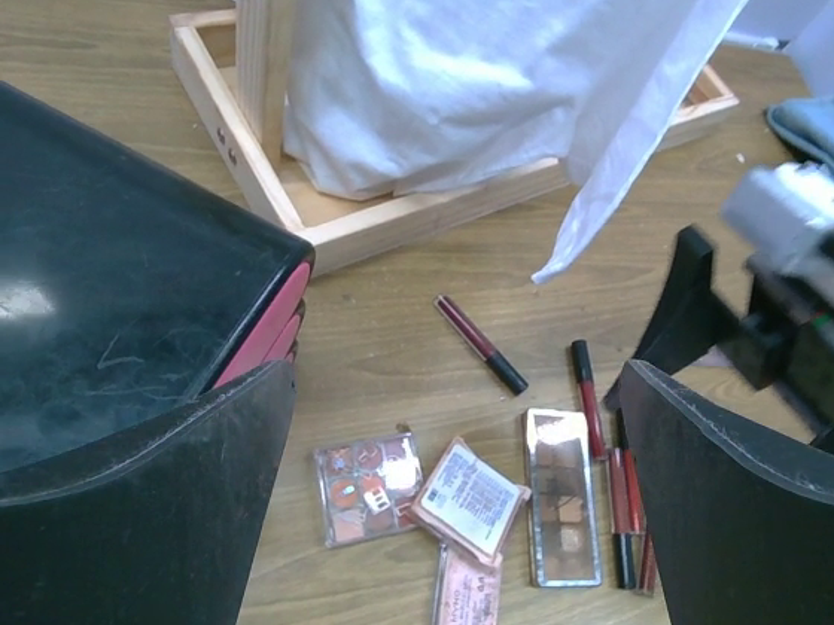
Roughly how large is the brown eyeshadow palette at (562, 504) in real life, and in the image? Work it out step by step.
Actual size ≈ 12.6 cm
Endpoints: (558, 411), (567, 585)
Size in the image = √((567 − 558)² + (585 − 411)²) = 174 px
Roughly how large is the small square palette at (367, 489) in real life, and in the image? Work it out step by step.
Actual size ≈ 6.7 cm
Endpoints: (322, 498), (422, 480)
Size in the image = √((422 − 322)² + (498 − 480)²) = 102 px
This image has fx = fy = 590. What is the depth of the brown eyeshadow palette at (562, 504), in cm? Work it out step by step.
Distance = focal length × actual size / size in the image = 590 × 12.6 / 174 = 42.7 cm
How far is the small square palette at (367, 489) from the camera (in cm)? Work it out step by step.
Distance = focal length × actual size / size in the image = 590 × 6.7 / 102 = 38.8 cm
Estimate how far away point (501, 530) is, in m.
0.394
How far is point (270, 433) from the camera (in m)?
0.135
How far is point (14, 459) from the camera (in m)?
0.191
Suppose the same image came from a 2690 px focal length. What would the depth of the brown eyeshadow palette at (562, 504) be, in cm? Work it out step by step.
Distance = focal length × actual size / size in the image = 2690 × 12.6 / 174 = 194.8 cm
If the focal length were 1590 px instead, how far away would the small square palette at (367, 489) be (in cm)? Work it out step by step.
Distance = focal length × actual size / size in the image = 1590 × 6.7 / 102 = 104.4 cm
